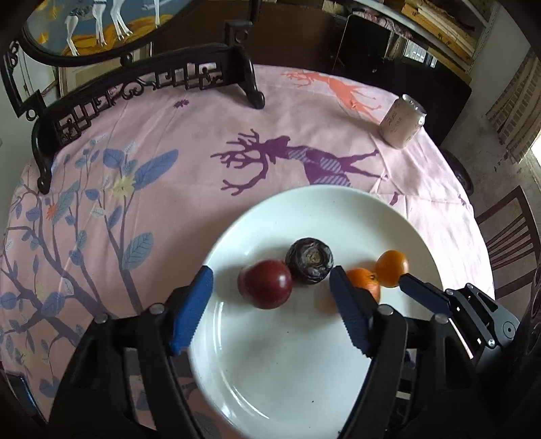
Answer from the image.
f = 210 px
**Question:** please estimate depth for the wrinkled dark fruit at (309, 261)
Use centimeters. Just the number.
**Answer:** 16.2

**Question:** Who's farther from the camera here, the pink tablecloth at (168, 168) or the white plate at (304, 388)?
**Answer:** pink tablecloth

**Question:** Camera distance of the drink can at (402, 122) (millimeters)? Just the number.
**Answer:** 272

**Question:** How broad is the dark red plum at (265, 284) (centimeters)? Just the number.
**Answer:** 3.7

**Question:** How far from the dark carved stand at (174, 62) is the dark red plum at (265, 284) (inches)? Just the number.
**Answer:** 12.4

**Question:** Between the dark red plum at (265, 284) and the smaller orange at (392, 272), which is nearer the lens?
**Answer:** dark red plum

